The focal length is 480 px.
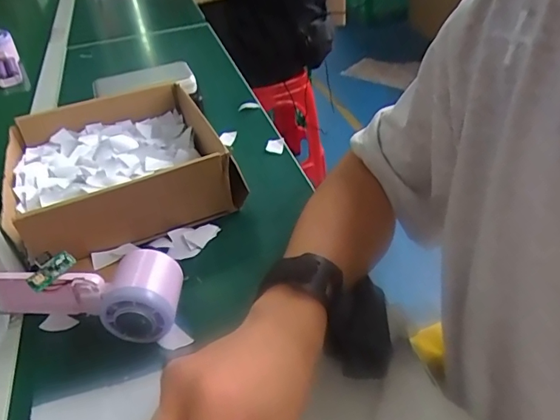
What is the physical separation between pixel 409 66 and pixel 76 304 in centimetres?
245.8

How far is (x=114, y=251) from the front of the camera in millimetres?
459

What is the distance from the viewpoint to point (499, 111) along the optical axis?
0.968ft

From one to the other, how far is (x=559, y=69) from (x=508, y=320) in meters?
0.145

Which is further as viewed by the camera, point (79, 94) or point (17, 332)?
point (79, 94)

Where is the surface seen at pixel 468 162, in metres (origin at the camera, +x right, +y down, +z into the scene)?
(0.125, -0.031, 0.325)

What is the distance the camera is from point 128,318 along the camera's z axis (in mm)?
355

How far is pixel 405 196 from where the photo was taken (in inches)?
16.08

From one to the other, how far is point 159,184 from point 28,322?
0.537 feet

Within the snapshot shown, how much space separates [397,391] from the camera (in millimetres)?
325

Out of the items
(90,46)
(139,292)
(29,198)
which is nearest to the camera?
(139,292)

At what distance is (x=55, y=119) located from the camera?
0.560m

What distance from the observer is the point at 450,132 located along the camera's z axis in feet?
1.097

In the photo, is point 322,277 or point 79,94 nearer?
point 322,277

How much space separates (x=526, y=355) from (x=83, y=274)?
0.311 metres

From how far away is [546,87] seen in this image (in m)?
0.262

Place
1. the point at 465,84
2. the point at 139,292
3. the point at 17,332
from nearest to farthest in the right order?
the point at 465,84, the point at 139,292, the point at 17,332

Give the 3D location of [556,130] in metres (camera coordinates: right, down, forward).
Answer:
(0.143, -0.041, 0.255)

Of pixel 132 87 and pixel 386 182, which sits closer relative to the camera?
pixel 386 182

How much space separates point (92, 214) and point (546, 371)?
14.22 inches

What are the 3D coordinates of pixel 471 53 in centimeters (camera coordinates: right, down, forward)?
(12.2, -10.0, 31.1)

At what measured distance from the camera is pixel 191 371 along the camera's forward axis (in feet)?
0.786

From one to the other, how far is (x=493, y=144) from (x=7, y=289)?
1.265 feet
